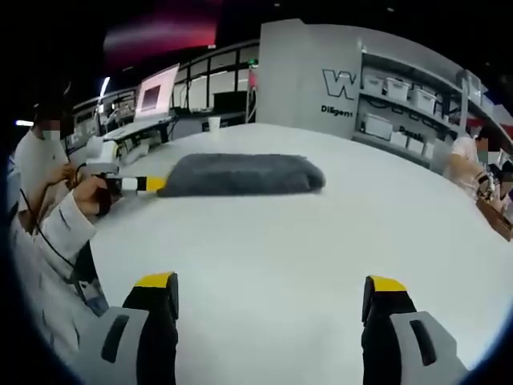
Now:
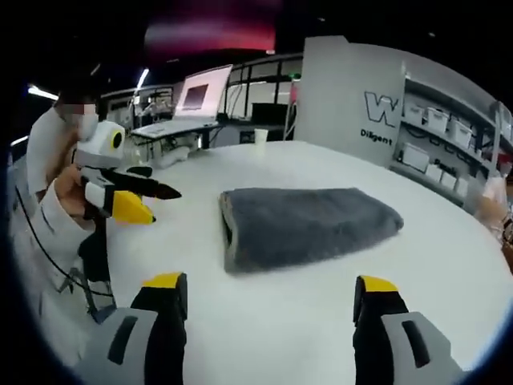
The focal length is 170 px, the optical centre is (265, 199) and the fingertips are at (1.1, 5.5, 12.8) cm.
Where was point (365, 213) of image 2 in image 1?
[279, 168]
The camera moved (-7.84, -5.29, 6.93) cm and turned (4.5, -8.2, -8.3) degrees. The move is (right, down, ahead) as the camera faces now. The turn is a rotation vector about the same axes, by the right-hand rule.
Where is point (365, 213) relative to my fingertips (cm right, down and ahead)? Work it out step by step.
Same point in image 1: (279, 168)
Lens distortion: too large to triangulate
Estimated depth ≈ 29.7 cm
Right of the camera ≈ 20.0 cm
Down from the camera ≈ 2.8 cm
Offset = (right, down, depth) − fingertips = (20.0, 2.8, 29.7) − (1.1, 5.5, 12.8) = (18.9, -2.7, 16.9) cm
Is that point where the fingertips would close? no
